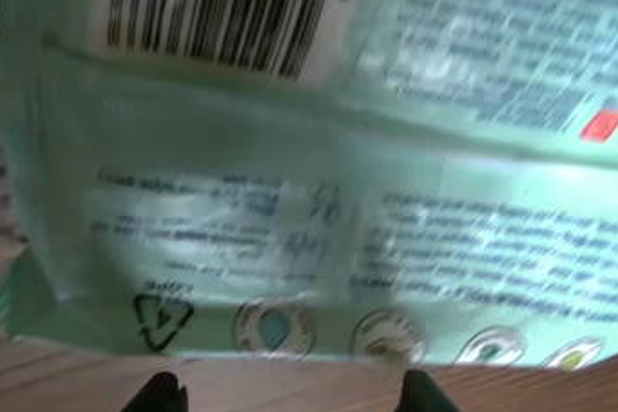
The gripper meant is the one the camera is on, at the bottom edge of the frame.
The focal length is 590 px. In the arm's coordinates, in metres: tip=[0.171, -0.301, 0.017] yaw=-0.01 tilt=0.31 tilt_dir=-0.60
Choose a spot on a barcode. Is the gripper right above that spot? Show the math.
Barcode: at (218, 6)
Where the gripper would land: (241, 284)
Error right in the image ≈ -0.005 m
Error up in the image ≈ 0.062 m
Image right, in the arm's axes = (cos(yaw), sin(yaw)) = (cos(-0.01), sin(-0.01)) = (1.000, -0.010)
Image up, in the arm's axes = (-sin(yaw), cos(yaw)) = (0.010, 1.000)
Move = error right × image right + error up × image up = -0.005 × (1.000, -0.010) + 0.062 × (0.010, 1.000) = (-0.004, 0.062) m
Target = tip + move = (0.171, -0.301) + (-0.004, 0.062) = (0.167, -0.239) m
Distance to move = √((-0.004)² + 0.062²) = 0.062 m
Lined up (within 0.02 m)? 0.062 ≥ 0.02, so no
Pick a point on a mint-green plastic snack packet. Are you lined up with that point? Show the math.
Mint-green plastic snack packet: at (399, 137)
Where the gripper would land: (241, 284)
Error right in the image ≈ 0.018 m
Error up in the image ≈ 0.044 m
Image right, in the arm's axes = (cos(yaw), sin(yaw)) = (cos(-0.01), sin(-0.01)) = (1.000, -0.010)
Image up, in the arm's axes = (-sin(yaw), cos(yaw)) = (0.010, 1.000)
Move = error right × image right + error up × image up = 0.018 × (1.000, -0.010) + 0.044 × (0.010, 1.000) = (0.018, 0.044) m
Target = tip + move = (0.171, -0.301) + (0.018, 0.044) = (0.189, -0.257) m
Distance to move = √(0.018² + 0.044²) = 0.048 m
Lined up (within 0.02 m)? 0.048 ≥ 0.02, so no
